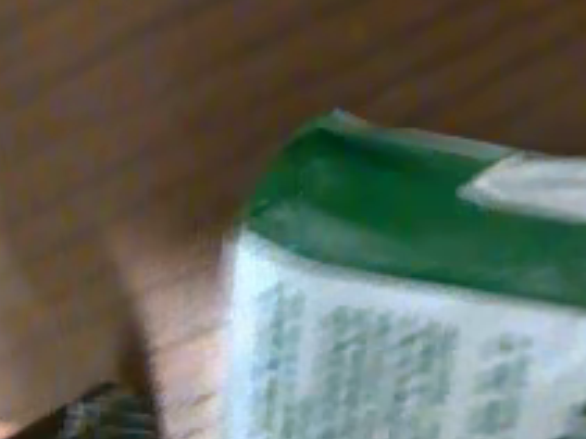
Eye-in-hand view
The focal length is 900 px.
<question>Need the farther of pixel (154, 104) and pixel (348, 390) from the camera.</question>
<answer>Comparing pixel (348, 390) and pixel (154, 104), the more distant object is pixel (154, 104).</answer>
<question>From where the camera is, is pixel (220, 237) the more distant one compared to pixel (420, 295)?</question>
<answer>yep</answer>
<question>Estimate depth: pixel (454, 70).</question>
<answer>The camera sees pixel (454, 70) at a depth of 8.3 centimeters.</answer>
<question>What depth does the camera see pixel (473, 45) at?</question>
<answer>Along the camera's viewing axis, pixel (473, 45) is 8.2 centimeters out.</answer>
